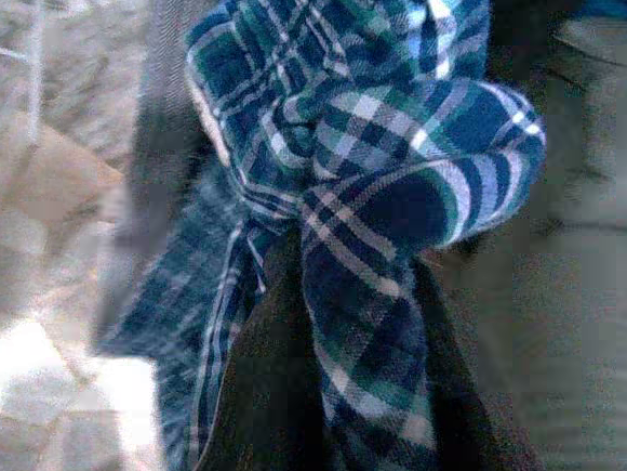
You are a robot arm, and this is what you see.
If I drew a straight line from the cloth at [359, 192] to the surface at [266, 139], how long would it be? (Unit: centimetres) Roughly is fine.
Looks like 3 centimetres.
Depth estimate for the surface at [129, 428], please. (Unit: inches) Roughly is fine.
Its depth is about 28 inches.
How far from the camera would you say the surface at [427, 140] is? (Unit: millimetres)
66 millimetres.
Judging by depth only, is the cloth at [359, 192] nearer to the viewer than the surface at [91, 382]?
yes
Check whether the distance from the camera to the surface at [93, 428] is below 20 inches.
no
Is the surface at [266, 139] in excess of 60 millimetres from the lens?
yes
